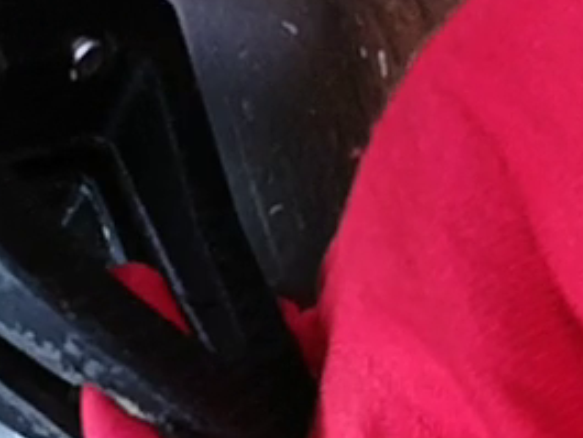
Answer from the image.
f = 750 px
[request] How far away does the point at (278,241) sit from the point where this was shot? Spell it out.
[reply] Twelve centimetres
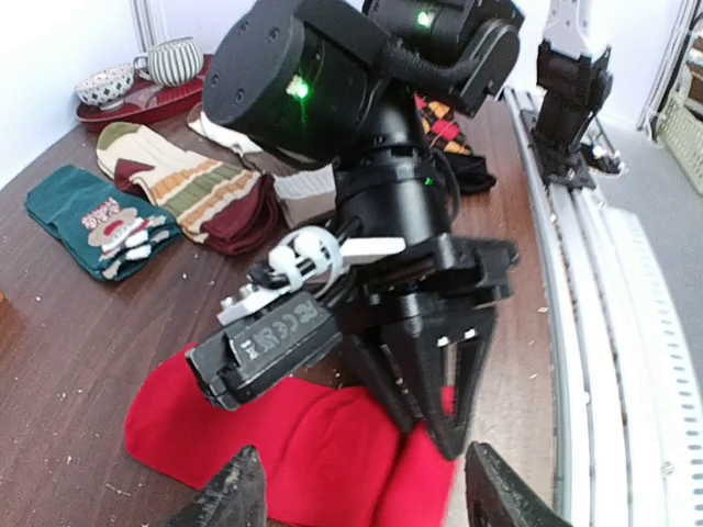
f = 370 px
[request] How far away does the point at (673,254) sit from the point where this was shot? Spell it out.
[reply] Thirty centimetres
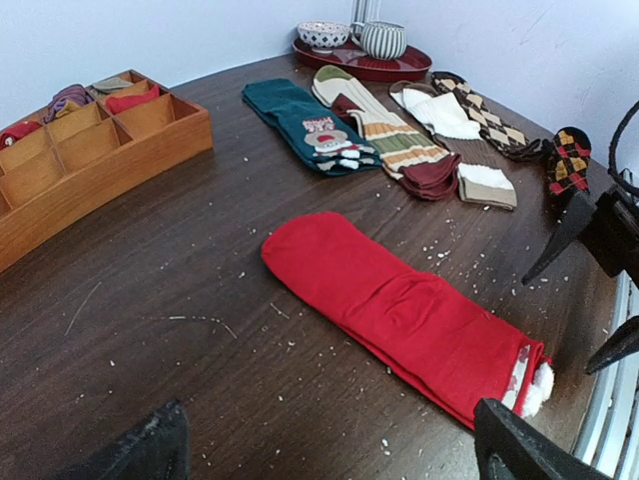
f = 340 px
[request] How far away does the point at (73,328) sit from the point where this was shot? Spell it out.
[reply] Twenty-one centimetres
